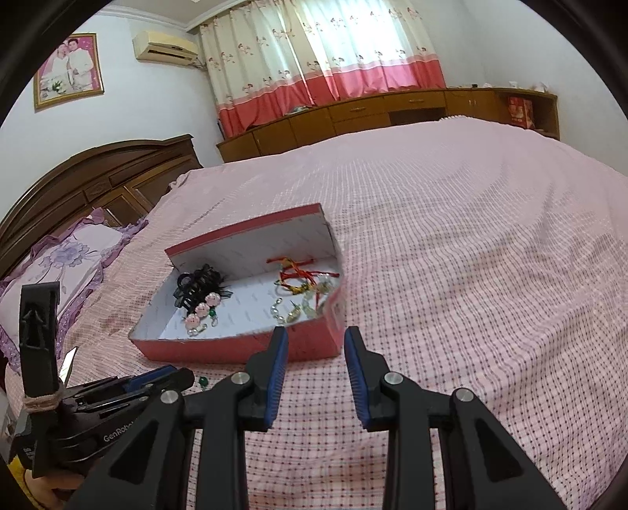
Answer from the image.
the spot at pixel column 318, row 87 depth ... 1.859 metres
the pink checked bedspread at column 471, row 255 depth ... 0.228 metres
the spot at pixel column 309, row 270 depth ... 0.322 metres
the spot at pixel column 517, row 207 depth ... 0.259 metres
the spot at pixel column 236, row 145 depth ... 2.052 metres
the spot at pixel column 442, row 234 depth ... 0.276 metres
